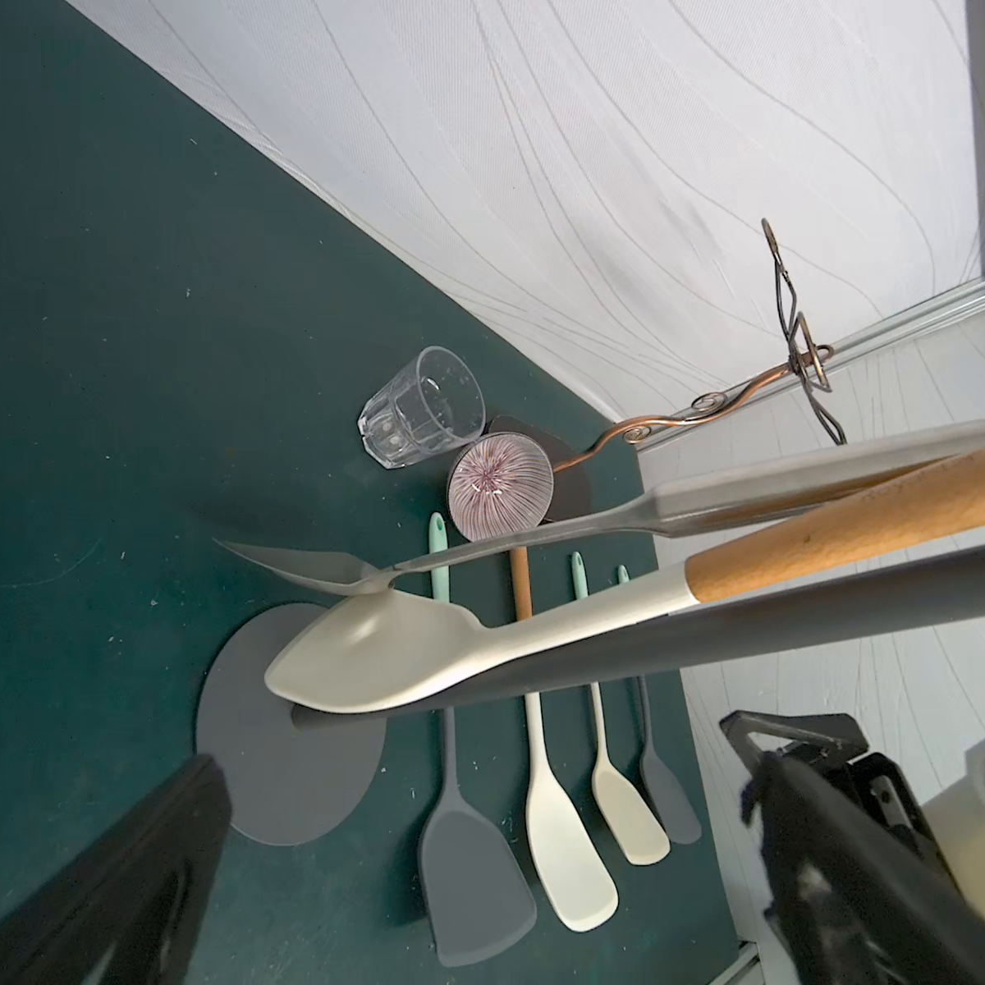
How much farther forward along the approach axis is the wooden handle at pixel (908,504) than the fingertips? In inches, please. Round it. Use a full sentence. The along-axis distance from the fingertips to the wooden handle at pixel (908,504) works out to 3 inches.
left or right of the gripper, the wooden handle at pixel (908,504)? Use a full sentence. Relative to the gripper, the wooden handle at pixel (908,504) is on the right.
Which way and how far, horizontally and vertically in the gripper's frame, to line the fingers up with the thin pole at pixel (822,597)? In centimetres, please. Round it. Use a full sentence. It's 11 centimetres right and 3 centimetres down in the gripper's frame.
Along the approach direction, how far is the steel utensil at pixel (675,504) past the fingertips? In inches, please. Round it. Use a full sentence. To be level with the steel utensil at pixel (675,504), the gripper must still advance 5 inches.
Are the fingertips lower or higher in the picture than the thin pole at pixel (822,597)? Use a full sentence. The fingertips are lower in the picture.
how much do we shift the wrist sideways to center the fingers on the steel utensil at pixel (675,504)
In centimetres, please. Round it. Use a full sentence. The TCP must translate sideways to align with the steel utensil at pixel (675,504), by 7 centimetres right.
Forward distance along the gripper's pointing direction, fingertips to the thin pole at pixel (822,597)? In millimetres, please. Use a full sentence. Moving straight along its axis, the tool tip reaches the level of the thin pole at pixel (822,597) after 83 millimetres.
